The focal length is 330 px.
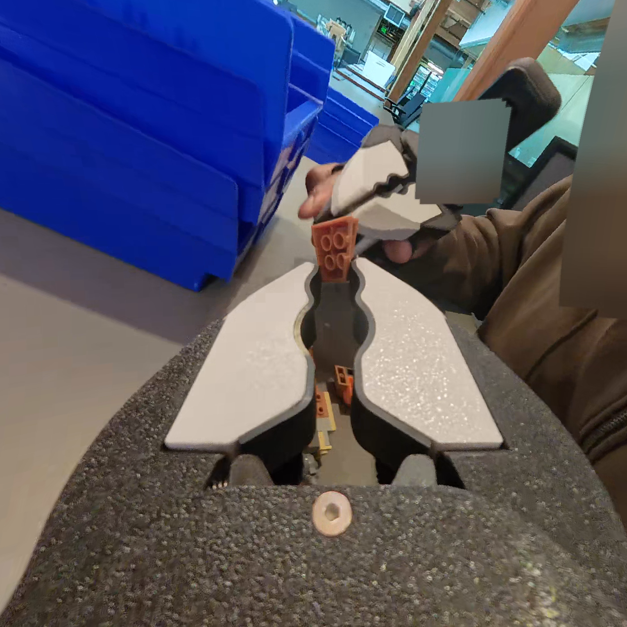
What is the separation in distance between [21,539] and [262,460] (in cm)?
12.5

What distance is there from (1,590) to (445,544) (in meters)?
0.16

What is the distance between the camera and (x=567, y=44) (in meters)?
3.73

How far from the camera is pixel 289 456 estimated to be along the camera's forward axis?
0.259ft

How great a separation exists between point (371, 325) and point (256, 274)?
0.717ft

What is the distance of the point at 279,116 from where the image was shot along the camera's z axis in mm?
158

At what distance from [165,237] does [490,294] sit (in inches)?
14.45

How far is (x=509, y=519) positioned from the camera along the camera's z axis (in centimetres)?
5.0

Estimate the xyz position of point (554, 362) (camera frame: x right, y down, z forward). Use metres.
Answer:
(0.204, 0.040, 0.267)

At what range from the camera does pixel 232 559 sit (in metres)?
0.05

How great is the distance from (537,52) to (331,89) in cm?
108.8

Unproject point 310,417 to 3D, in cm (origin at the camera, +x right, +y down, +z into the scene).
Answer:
(0.0, 2.3, 7.7)

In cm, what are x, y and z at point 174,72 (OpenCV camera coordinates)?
(-6.5, -11.5, 15.3)

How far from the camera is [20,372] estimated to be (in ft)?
0.56

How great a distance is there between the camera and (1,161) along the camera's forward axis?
7.94 inches

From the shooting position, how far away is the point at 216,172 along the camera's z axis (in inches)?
6.97

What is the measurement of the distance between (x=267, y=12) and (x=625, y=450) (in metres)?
0.30

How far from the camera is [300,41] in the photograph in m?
0.29
